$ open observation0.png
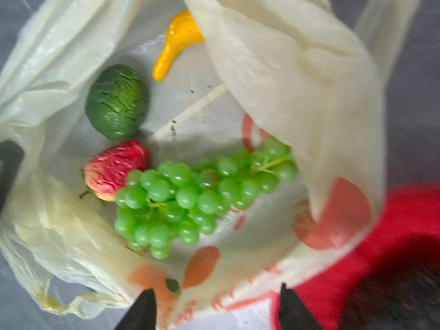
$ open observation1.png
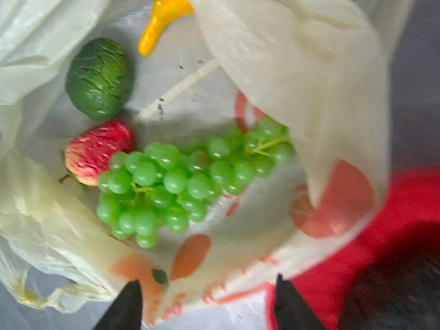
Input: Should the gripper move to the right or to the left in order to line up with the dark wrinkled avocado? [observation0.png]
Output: left
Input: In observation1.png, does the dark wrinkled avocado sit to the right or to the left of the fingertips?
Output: left
